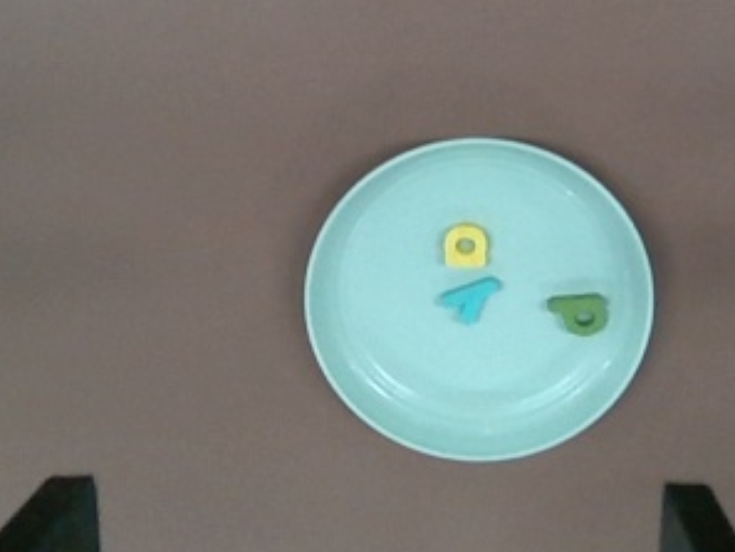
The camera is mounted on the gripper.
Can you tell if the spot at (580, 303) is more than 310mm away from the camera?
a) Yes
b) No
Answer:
a) Yes
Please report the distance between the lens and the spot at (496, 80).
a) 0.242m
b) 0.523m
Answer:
b) 0.523m
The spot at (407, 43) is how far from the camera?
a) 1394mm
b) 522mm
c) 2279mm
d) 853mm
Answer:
b) 522mm
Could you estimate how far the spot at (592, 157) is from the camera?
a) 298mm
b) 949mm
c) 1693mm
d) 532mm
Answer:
d) 532mm
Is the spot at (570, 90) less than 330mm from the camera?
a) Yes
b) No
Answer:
b) No
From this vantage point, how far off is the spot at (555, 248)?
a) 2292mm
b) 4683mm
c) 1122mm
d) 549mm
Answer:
d) 549mm
